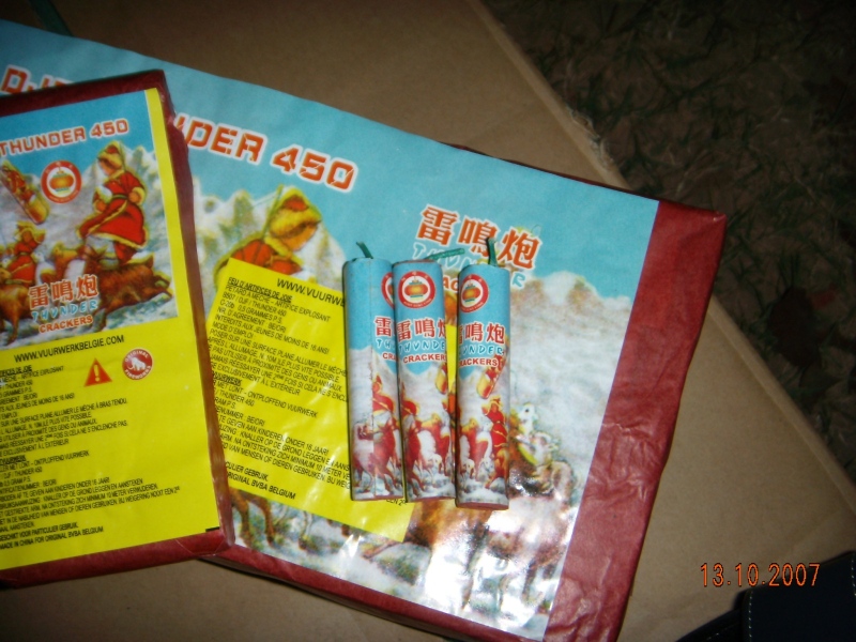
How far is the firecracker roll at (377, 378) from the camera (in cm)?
33.7
